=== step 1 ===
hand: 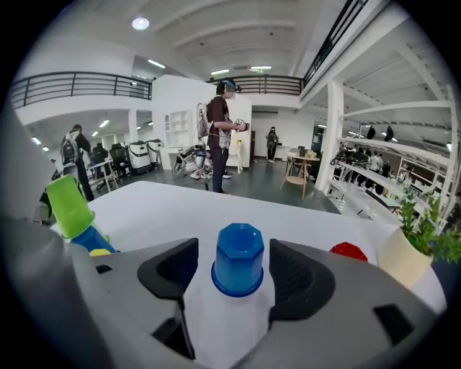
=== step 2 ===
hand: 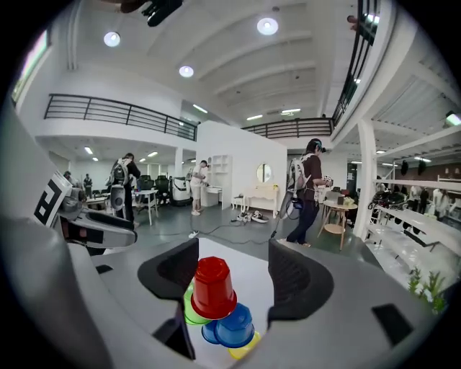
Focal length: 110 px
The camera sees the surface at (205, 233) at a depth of 213.2 cm.
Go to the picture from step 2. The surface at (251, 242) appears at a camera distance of 181.9 cm.
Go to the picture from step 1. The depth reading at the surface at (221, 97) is 105.3 cm.
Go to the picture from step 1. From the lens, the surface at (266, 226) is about 22.6 cm away.
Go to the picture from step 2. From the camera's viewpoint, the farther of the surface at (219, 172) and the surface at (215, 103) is the surface at (215, 103).
